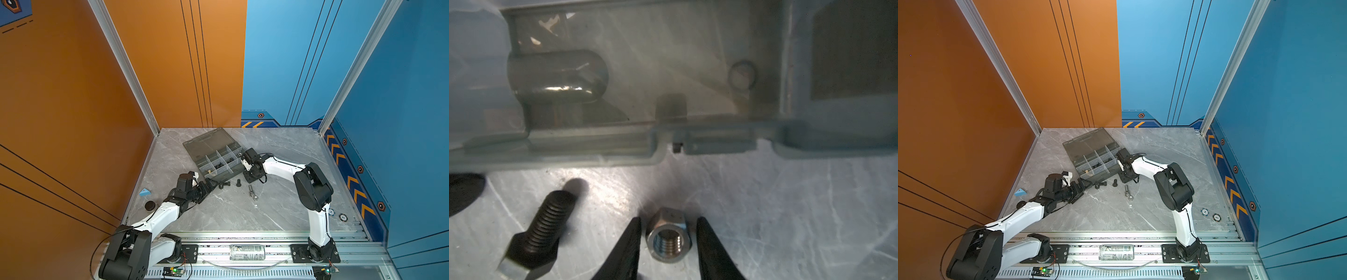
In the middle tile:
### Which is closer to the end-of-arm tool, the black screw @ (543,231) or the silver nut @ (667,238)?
the silver nut

